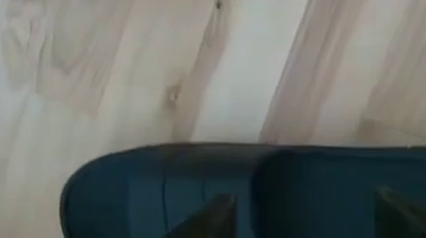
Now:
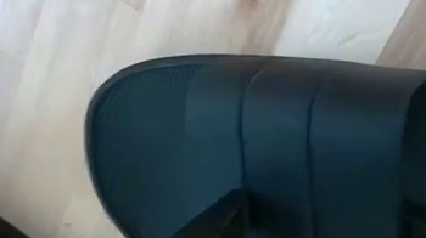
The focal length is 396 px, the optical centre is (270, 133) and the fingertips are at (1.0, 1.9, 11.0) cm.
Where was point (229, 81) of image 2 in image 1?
[155, 168]
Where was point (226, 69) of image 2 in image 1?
[153, 160]
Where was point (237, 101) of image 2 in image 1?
[162, 180]
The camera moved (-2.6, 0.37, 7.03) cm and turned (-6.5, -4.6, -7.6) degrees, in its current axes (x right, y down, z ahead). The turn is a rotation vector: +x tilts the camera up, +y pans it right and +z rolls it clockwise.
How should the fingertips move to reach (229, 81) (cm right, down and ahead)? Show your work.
In image 1: (155, 168)
Lens distortion: small
Corrected for the turn = (155, 168) rotated by (6.5, 4.6, 7.6) degrees = (188, 110)
Shift in x = 188 - 229 = -41 px
Pixels from centre = 188 - 270 = -82 px
Depth = (focal length * move right - pixels from centre * move ahead) / shift = (396 * (-2.6) - (-82) * 7.03) / (-41) = (-1029.6 - (-576.46)) / (-41) = -453.14 / (-41) = 11.1 cm
Right of the camera = (x - centre x) * depth / focal length = (229 - 270) * 11.1 / 396 = -1.1 cm
Down from the camera = (y - centre y) * depth / focal length = (81 - 133) * 11.1 / 396 = -1.5 cm
Offset = (right, down, depth) - fingertips = (-1.1, -1.5, 11.1) - (1.0, 1.9, 11.0) = (-2.1, -3.4, 0.1) cm
Between the fingers? no
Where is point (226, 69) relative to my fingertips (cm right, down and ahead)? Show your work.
In image 1: (153, 160)
Lens distortion: small
Corrected for the turn = (153, 160) rotated by (6.5, 4.6, 7.6) degrees = (187, 102)
Shift in x = 187 - 226 = -39 px
Pixels from centre = 187 - 270 = -83 px
Depth = (focal length * move right - pixels from centre * move ahead) / shift = (396 * (-2.6) - (-83) * 7.03) / (-39) = (-1029.6 - (-583.49)) / (-39) = -446.11 / (-39) = 11.4 cm
Right of the camera = (x - centre x) * depth / focal length = (226 - 270) * 11.4 / 396 = -1.3 cm
Down from the camera = (y - centre y) * depth / focal length = (69 - 133) * 11.4 / 396 = -1.8 cm
Offset = (right, down, depth) - fingertips = (-1.3, -1.8, 11.4) - (1.0, 1.9, 11.0) = (-2.3, -3.7, 0.4) cm
Between the fingers? no
